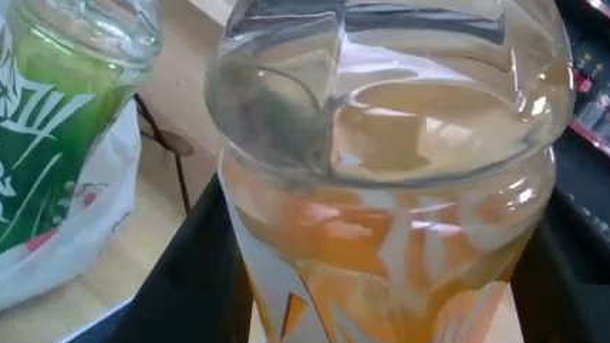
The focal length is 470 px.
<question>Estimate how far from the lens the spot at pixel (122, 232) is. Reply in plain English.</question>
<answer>Approximately 39.9 cm.</answer>
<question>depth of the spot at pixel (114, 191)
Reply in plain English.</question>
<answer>Its depth is about 33.8 cm.</answer>
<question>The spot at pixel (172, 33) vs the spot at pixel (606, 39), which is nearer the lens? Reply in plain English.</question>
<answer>Looks like the spot at pixel (172, 33).</answer>
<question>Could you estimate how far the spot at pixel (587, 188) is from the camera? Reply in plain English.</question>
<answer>185.3 cm.</answer>
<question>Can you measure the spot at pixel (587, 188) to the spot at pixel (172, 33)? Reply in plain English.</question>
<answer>About 187.2 cm, straight-line.</answer>
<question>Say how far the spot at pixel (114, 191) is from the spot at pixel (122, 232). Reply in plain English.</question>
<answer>Around 7.3 cm.</answer>
